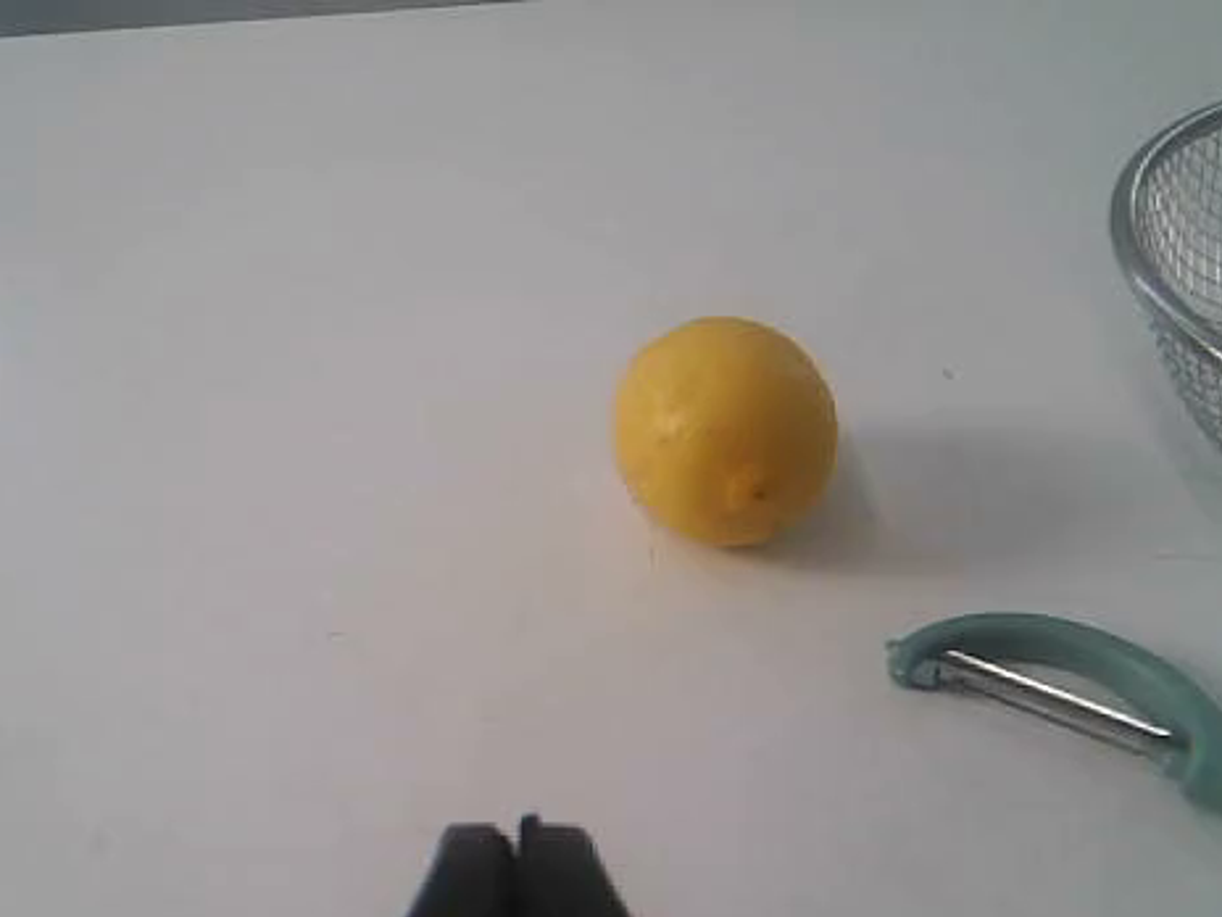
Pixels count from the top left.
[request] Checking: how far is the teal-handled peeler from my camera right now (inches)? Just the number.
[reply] 10.7
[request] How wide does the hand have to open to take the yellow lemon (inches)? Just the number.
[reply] 2.0
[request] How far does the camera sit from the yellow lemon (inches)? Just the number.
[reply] 11.4
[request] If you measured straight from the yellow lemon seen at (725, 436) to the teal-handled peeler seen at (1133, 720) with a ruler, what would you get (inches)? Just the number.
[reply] 4.1
